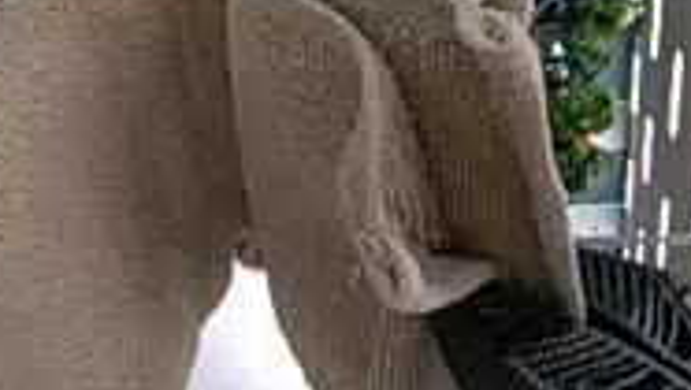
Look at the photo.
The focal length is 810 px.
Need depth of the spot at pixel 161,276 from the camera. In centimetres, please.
24.6 centimetres.
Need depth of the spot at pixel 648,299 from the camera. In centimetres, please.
21.9 centimetres.
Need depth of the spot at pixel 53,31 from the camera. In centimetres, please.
20.4 centimetres.
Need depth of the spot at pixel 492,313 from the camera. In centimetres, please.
20.9 centimetres.
